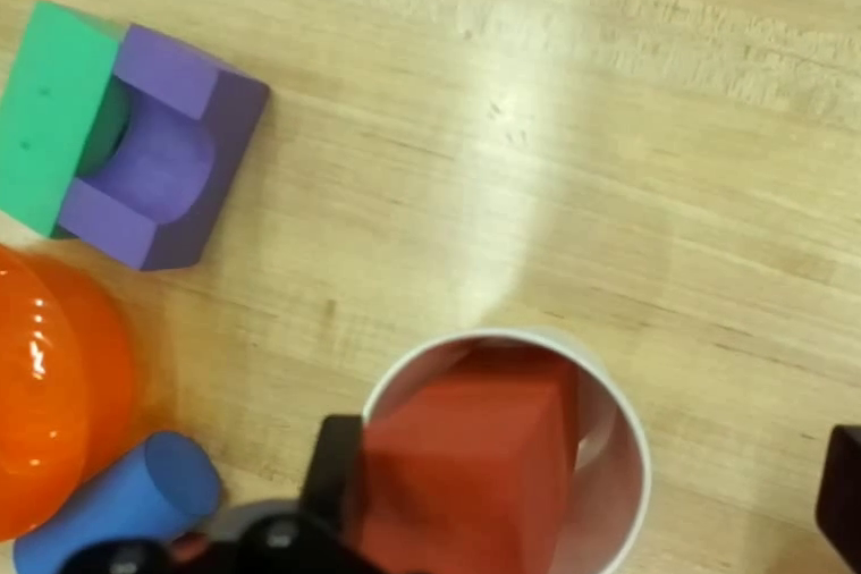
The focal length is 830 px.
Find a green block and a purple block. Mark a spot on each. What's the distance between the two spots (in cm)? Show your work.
Green block: pixel (59, 125), depth ~ 29.1 cm
Purple block: pixel (140, 208), depth ~ 29.5 cm
Offset across the image ~ 3.9 cm
Depth offset = 29.5 - 29.1 = 0.4 cm
Distance = sqrt(offset across the image**2 + depth offset**2) = sqrt(3.9**2 + 0.4**2) = 3.9 cm
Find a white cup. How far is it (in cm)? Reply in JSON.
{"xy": [623, 514], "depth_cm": 22.7}
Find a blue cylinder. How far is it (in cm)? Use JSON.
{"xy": [150, 497], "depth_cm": 30.5}
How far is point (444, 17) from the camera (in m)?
0.292
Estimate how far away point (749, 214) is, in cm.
27.9
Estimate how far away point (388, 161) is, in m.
0.305
